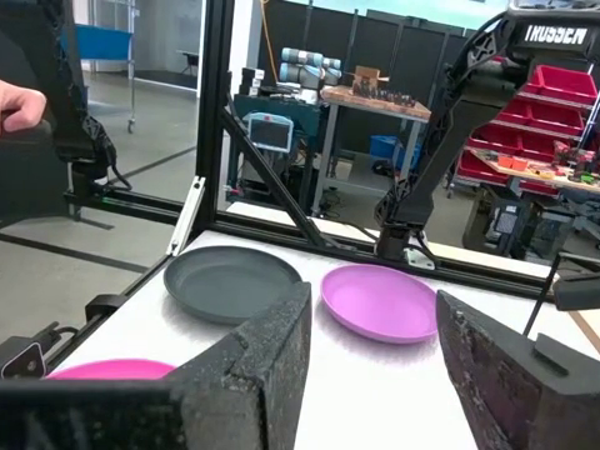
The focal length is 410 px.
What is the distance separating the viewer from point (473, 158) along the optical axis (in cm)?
347.8

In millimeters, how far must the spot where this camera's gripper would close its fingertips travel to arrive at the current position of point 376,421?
364

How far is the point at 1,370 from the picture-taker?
36.5 cm

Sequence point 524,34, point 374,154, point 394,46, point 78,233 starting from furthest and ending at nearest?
point 394,46
point 374,154
point 78,233
point 524,34

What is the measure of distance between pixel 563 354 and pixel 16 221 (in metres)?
2.863

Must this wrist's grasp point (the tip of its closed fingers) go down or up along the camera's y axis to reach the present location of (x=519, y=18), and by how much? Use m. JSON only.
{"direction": "up", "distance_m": 0.223}

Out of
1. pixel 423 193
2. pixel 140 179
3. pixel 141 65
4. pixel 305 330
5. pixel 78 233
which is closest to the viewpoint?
pixel 305 330

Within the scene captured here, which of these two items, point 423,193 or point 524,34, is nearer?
point 524,34

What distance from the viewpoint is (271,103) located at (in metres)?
2.616

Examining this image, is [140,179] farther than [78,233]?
Yes

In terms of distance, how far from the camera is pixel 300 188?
115.56 inches

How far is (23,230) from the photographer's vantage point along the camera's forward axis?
2.330 meters

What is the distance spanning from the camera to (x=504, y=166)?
9.399 feet

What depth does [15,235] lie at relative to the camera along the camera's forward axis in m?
2.264

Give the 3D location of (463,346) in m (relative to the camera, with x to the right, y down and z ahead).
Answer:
(0.035, 0.026, 0.084)

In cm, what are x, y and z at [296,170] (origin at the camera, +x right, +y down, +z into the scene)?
(-1.6, -40.4, 304.1)

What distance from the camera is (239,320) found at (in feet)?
1.675

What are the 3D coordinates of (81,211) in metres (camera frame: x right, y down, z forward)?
(-1.364, -0.082, 2.642)

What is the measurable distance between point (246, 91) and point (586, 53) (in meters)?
2.576

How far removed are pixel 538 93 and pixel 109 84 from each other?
4866 mm

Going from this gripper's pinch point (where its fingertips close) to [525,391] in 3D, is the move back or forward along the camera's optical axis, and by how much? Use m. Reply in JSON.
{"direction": "back", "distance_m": 0.047}

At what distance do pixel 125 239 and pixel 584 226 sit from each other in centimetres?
355.8

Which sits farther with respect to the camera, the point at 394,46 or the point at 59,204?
the point at 394,46

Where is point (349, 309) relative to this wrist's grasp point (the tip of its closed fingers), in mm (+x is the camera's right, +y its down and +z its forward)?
(55, 105, 486)

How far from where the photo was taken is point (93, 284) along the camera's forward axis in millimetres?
1957

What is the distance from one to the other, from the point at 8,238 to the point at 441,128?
2.413 m
